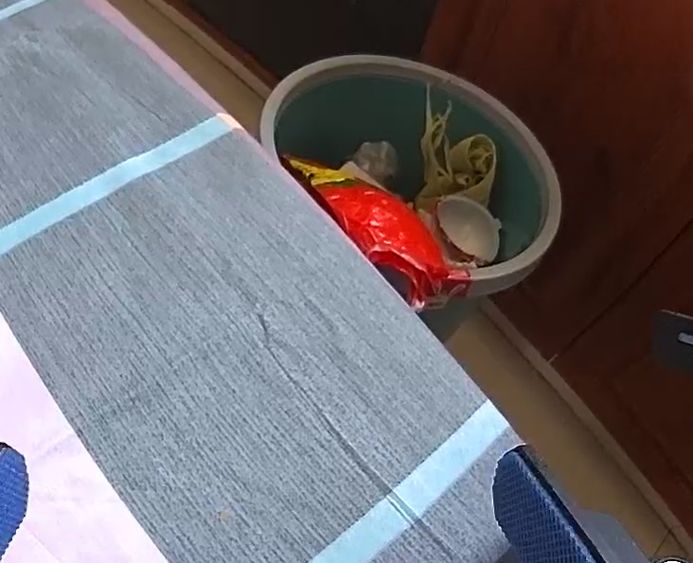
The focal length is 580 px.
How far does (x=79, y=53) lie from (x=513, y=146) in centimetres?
34.4

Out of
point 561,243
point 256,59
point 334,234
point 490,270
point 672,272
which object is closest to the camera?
point 334,234

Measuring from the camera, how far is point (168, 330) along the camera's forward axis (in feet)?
0.781

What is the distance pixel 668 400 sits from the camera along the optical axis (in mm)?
627

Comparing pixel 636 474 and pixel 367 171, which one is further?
pixel 636 474

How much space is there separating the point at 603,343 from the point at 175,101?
22.97 inches

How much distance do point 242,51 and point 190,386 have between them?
88.3cm

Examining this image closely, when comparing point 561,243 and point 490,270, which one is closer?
point 490,270

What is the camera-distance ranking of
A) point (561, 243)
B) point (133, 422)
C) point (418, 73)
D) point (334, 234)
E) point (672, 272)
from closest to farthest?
point (133, 422), point (334, 234), point (418, 73), point (672, 272), point (561, 243)

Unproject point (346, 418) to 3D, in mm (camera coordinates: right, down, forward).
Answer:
(1, 56, 235)

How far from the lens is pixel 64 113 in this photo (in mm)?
297

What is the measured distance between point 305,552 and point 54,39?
34.4cm

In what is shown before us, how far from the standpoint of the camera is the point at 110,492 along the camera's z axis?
0.196 m

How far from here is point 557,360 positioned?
0.757m

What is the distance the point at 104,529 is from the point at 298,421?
3.47 inches

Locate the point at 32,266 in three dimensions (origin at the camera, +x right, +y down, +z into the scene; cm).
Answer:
(-14.4, -0.8, 24.1)

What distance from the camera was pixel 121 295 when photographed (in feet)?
0.797

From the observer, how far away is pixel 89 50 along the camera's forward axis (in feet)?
1.083

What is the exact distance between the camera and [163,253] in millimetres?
260

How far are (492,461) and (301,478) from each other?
0.083m

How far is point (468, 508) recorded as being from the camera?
0.733 feet

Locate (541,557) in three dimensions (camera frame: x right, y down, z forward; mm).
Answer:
(36, 48, 91)

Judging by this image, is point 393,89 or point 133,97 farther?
point 393,89
